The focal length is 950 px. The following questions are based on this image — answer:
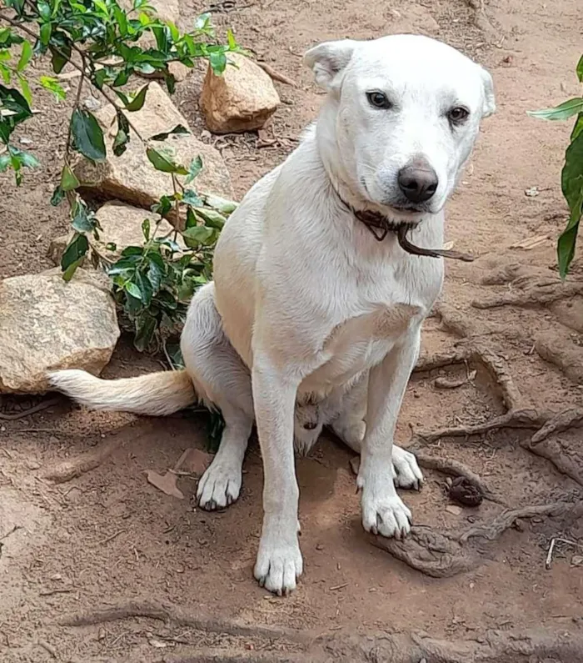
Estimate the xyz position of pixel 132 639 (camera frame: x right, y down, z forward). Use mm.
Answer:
(-472, 910, 2812)

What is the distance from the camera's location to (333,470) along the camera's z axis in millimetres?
3459

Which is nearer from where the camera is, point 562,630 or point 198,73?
point 562,630

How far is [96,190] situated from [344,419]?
178 centimetres

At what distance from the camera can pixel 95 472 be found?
133 inches

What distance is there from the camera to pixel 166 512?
10.7 feet

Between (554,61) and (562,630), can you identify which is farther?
(554,61)

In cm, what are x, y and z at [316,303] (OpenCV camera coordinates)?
(7, -8, 264)

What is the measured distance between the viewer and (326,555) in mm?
3102

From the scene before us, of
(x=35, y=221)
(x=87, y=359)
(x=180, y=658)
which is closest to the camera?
(x=180, y=658)

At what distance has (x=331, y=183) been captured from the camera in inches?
103

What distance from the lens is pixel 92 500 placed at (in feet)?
10.7

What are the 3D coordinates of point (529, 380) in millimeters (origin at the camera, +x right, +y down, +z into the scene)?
(935, 193, 3736)

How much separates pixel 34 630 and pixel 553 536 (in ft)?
5.51

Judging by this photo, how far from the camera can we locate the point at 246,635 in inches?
111

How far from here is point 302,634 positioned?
9.25 feet

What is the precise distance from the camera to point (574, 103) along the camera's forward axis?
2561 mm

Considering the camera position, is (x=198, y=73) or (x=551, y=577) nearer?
(x=551, y=577)

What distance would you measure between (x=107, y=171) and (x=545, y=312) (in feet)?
6.78

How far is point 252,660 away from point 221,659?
9 cm

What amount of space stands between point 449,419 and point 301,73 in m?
3.07

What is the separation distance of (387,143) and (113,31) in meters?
1.32

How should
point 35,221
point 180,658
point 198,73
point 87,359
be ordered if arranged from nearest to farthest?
point 180,658
point 87,359
point 35,221
point 198,73
